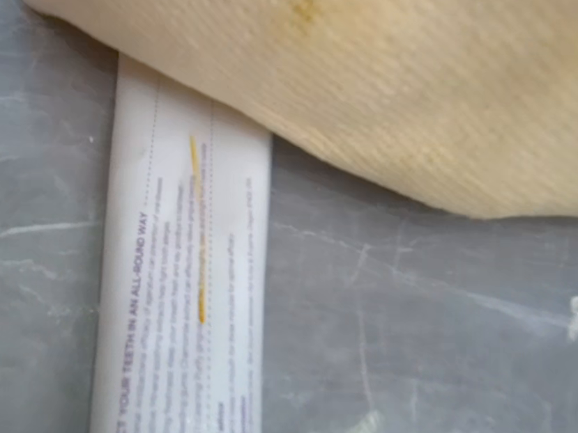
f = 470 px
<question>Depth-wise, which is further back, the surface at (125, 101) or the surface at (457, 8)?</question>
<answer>surface at (125, 101)</answer>
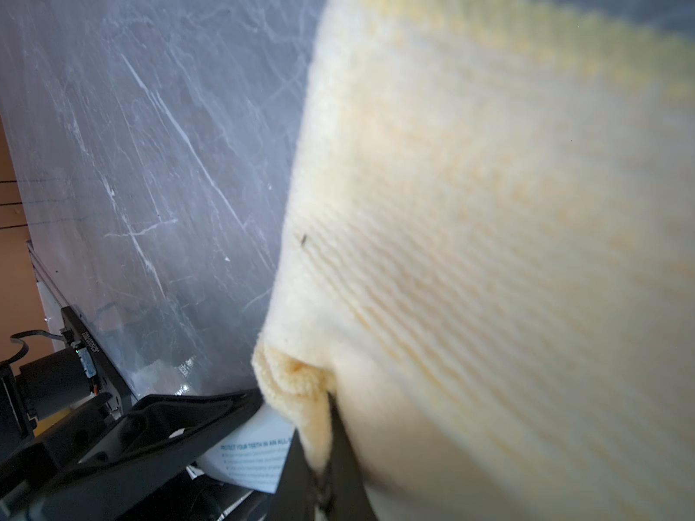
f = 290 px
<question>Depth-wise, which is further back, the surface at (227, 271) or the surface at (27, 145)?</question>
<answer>surface at (27, 145)</answer>
